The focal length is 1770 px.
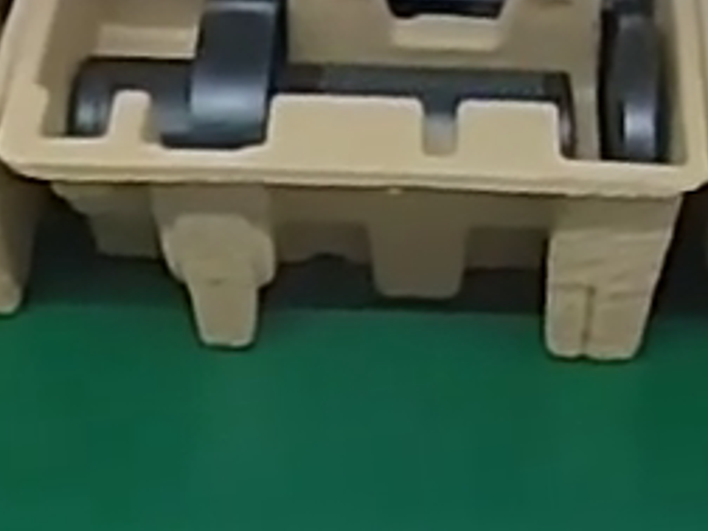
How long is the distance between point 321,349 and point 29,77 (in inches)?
5.94

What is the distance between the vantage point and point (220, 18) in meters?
0.601

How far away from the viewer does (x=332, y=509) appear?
66.6 centimetres

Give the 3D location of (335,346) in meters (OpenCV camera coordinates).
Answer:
(-0.006, 0.030, 0.654)

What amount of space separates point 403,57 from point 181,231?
105 mm

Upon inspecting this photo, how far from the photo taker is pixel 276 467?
2.194ft

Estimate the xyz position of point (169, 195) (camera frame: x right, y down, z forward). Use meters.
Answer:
(-0.060, -0.023, 0.587)

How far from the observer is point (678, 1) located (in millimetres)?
603

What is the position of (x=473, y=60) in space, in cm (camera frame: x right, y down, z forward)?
(4.3, -7.3, 63.0)

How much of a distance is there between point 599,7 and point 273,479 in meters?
0.213

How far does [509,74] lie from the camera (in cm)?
62.7

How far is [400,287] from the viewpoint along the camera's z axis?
647 millimetres

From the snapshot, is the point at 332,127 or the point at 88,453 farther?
the point at 88,453

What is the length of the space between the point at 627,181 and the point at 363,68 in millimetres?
130

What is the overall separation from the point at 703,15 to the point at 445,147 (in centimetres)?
10.6

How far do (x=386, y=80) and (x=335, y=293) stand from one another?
0.082 metres

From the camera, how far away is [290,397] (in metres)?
0.661

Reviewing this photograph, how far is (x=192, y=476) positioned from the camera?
679 millimetres

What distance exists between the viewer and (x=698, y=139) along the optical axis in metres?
0.564
